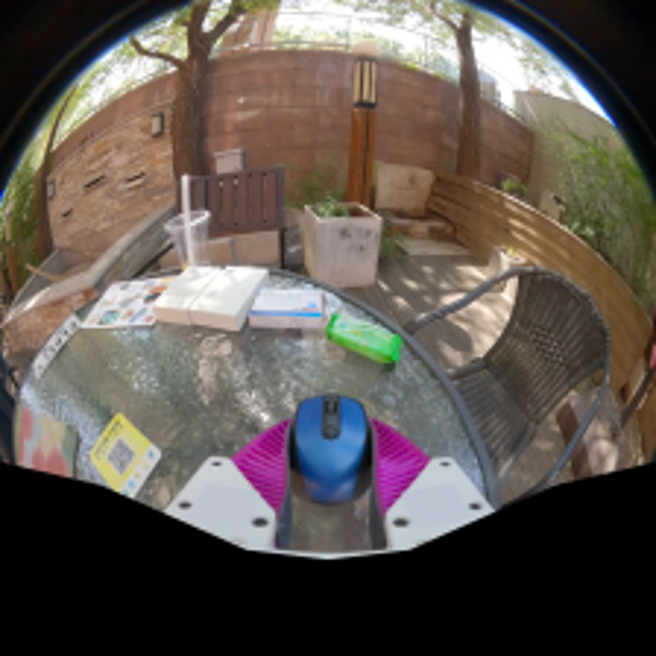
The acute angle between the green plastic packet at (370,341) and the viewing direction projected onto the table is 68 degrees.
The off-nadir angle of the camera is 48 degrees.
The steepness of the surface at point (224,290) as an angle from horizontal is 2 degrees.
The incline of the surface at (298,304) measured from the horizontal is 2 degrees.
